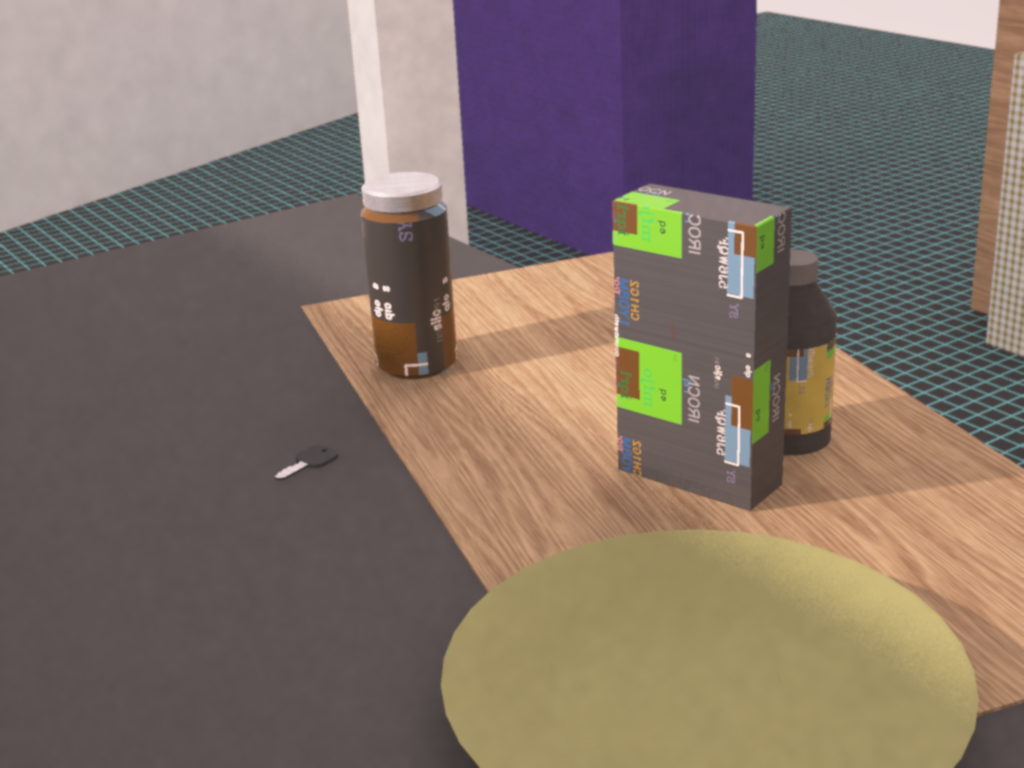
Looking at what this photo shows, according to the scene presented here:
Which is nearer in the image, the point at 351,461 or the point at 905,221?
the point at 351,461

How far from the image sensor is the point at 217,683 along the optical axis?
0.708 m

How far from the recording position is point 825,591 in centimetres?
72.4

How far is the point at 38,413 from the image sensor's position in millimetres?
1013

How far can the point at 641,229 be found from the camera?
80.7cm

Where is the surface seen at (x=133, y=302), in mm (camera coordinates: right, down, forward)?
(-327, -71, 1211)

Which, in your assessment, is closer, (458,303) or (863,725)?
(863,725)

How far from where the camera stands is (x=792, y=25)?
659.0cm

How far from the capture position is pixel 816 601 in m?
0.722

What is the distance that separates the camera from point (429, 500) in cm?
86.4

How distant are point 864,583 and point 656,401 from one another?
0.600 feet

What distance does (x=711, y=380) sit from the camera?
0.814 m

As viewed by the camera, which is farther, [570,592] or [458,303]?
[458,303]

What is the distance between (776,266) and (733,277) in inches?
1.06

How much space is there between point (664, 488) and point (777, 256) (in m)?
0.166

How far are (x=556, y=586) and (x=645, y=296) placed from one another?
0.616 feet

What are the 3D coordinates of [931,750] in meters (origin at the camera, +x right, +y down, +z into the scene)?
(0.181, 0.158, 0.603)
